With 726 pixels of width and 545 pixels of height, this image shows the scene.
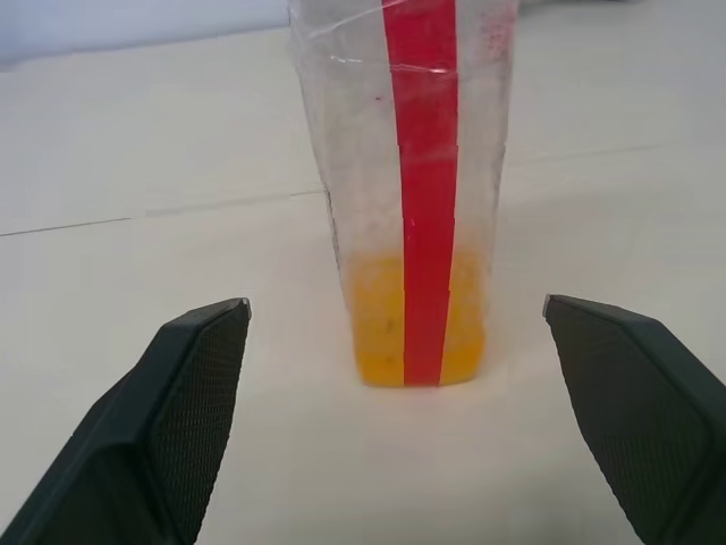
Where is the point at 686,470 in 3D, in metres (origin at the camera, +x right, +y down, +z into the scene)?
(0.044, 0.027, 0.061)

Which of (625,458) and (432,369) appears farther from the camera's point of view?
(432,369)

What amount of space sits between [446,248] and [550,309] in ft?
0.115

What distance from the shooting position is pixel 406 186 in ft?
0.353

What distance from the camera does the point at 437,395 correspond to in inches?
6.11

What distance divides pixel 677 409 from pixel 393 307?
0.289ft

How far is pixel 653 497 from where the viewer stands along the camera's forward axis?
0.067 m

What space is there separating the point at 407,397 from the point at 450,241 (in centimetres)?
6.1

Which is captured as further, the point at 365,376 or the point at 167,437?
the point at 365,376

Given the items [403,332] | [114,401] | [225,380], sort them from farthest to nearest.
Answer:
[403,332] > [225,380] > [114,401]

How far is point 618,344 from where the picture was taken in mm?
75

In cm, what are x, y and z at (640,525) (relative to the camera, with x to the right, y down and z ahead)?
(4.4, 4.0, 7.0)

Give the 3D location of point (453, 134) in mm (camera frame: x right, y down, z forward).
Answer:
(20, -31, 100)

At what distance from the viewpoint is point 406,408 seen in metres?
0.153

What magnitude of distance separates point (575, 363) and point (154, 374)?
7.8 centimetres

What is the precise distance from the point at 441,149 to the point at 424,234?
0.026 metres

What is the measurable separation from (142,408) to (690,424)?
0.245 feet

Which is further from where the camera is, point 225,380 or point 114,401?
point 225,380

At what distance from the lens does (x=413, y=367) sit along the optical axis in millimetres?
154

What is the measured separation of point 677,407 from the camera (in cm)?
6.2

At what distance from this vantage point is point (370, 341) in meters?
0.153

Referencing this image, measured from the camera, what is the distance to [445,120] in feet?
0.320

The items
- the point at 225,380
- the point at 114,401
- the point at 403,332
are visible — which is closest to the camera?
the point at 114,401
